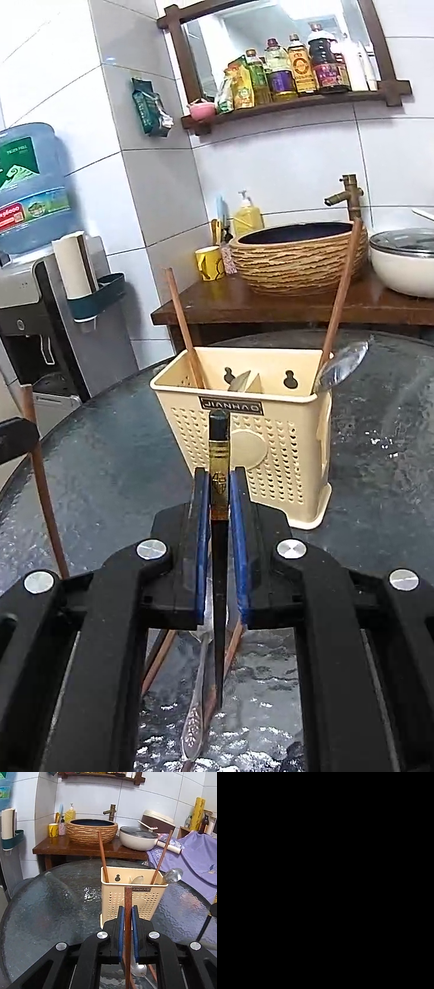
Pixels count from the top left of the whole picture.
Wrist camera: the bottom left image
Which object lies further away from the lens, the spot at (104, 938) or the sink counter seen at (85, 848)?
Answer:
The sink counter seen at (85, 848)
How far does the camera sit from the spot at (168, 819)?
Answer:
Approximately 97.2 cm
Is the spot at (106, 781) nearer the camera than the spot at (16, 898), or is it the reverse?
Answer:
The spot at (16, 898)
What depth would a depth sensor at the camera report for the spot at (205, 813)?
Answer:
Approximately 87.5 cm
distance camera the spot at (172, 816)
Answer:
Approximately 113.3 cm
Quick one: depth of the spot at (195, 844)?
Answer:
Approximately 90.7 cm
